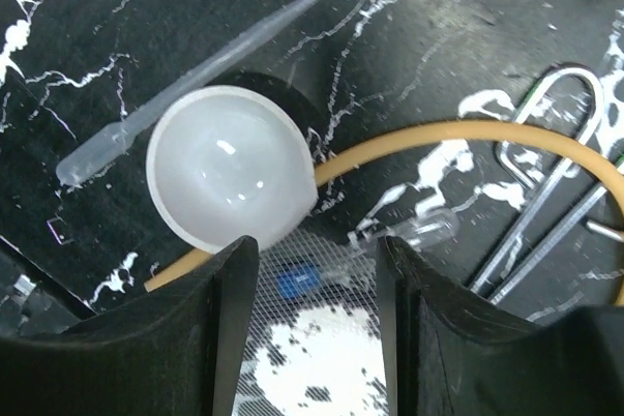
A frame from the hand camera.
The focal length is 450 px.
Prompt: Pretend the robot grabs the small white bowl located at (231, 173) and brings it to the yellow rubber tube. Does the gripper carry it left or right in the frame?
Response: right

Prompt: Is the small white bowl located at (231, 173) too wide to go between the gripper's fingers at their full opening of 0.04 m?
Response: yes

